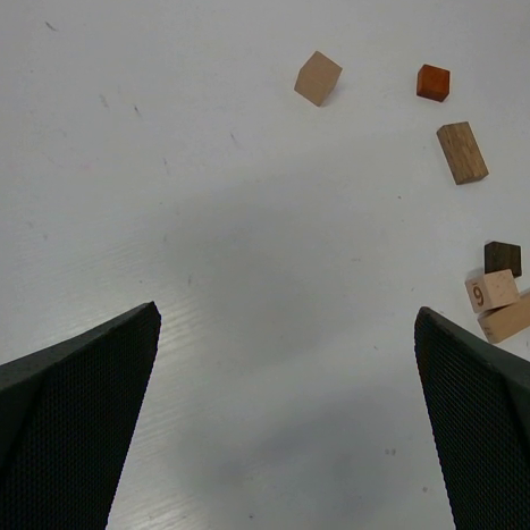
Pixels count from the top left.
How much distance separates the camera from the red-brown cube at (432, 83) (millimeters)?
Close to 447 mm.
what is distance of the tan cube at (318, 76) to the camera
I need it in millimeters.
I'd say 406 mm.
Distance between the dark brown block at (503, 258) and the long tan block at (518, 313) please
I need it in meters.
The distance is about 0.05 m.
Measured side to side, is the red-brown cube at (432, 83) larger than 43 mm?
No
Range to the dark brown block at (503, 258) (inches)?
Approximately 16 in.
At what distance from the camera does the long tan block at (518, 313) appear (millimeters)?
That's 397 mm.
